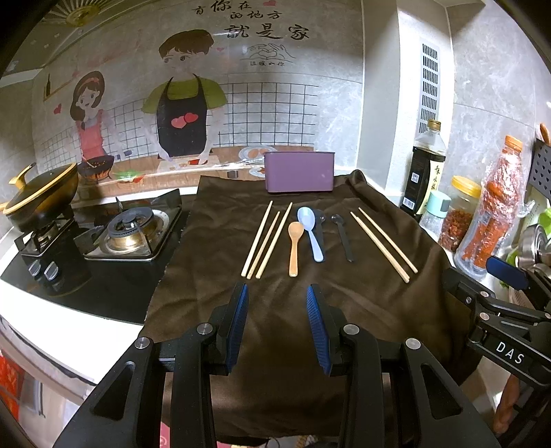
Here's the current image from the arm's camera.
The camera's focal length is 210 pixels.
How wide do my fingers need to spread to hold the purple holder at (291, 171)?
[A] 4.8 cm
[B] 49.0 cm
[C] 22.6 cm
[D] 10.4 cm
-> [D] 10.4 cm
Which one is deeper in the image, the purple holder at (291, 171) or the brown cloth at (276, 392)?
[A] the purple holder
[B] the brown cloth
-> [A] the purple holder
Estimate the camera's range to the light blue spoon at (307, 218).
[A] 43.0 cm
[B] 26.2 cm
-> [A] 43.0 cm
